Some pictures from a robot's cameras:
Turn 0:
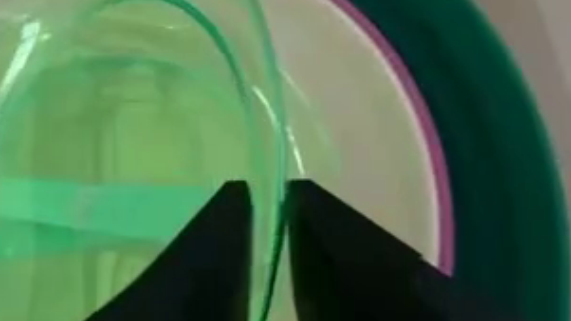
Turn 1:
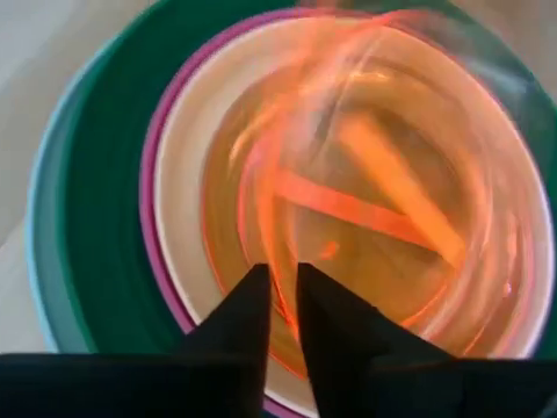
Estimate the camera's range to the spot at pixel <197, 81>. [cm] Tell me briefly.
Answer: 15.9cm, roughly.
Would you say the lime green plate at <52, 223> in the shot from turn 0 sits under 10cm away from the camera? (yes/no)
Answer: No.
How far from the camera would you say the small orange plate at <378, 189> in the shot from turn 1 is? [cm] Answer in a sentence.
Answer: I'd estimate 18.0cm.
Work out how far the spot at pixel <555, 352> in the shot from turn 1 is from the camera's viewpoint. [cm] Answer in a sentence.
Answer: The spot at pixel <555, 352> in the shot from turn 1 sits about 17.5cm away.
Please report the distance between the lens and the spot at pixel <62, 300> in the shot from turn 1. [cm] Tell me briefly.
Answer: 12.6cm, roughly.
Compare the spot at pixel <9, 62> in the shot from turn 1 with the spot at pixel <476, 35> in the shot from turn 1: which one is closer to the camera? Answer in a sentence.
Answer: I'd say the spot at pixel <9, 62> in the shot from turn 1.
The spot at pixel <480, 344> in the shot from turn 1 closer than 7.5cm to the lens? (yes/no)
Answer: No.
